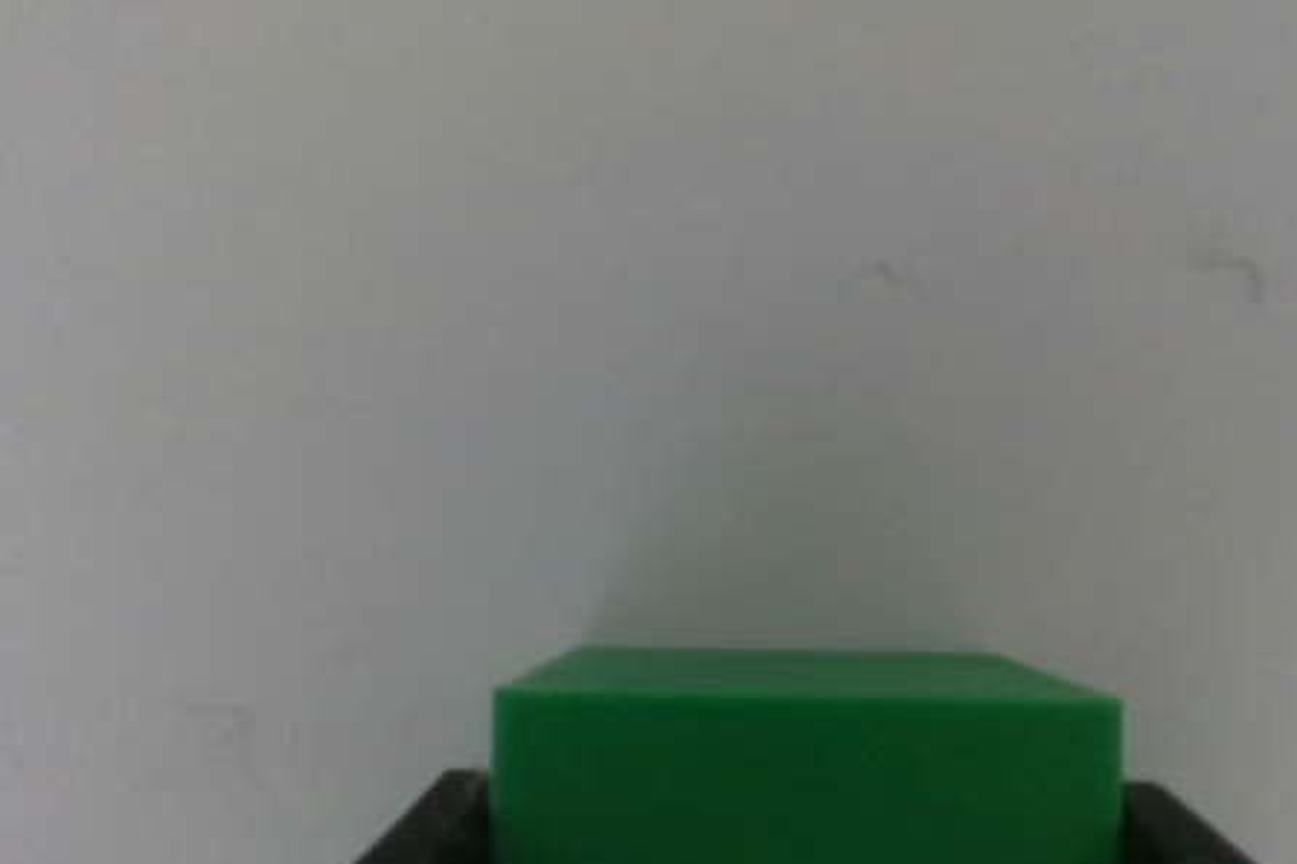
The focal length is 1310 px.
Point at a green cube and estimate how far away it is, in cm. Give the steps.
Location: (801, 830)
Edge pixels: (492, 848), (1115, 848)
Size in pixels = 1115 − 492 = 623 px
Real size ≈ 5.1 cm
Distance from the camera = focal length × real size / size in pixels = 1310 × 5.1 / 623 = 10.7 cm
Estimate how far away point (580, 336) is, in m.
0.159
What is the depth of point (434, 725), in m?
0.158
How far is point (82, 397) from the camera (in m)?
0.158
